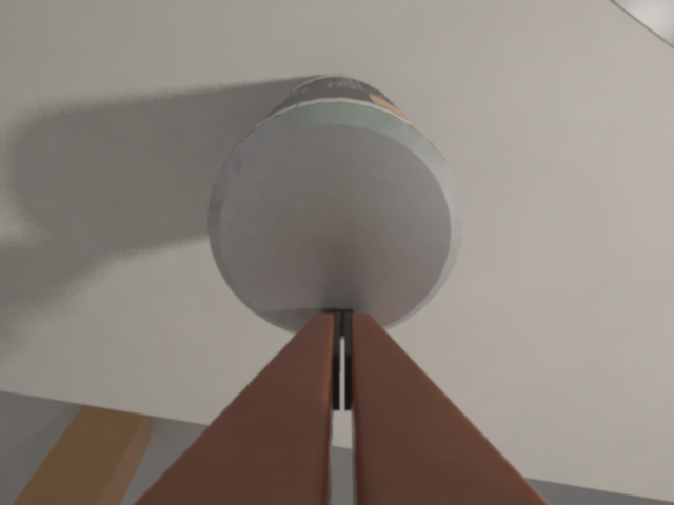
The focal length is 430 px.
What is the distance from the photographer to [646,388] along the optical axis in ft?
0.944

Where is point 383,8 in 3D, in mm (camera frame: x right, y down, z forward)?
(21, -109, 194)

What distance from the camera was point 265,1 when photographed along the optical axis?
193 mm

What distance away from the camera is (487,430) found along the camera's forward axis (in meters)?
0.304

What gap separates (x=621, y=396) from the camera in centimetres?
29.1

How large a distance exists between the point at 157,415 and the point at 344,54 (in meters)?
0.259

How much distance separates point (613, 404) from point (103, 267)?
0.337 m

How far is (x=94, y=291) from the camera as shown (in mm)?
257

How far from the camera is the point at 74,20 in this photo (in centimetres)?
19.6

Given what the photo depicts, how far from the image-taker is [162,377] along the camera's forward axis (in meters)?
0.284

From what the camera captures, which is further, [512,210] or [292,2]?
[512,210]

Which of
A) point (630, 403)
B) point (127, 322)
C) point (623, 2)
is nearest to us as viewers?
point (623, 2)

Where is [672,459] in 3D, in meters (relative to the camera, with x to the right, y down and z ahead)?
(0.244, 0.150, 0.316)

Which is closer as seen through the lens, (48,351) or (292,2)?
(292,2)

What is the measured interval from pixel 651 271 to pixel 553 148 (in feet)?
0.329

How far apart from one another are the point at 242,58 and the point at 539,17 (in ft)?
0.446

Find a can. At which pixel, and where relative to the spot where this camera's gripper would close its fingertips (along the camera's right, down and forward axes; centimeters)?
(335, 209), offset (-0.2, -3.4, -1.3)

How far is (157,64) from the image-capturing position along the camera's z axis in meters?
0.204
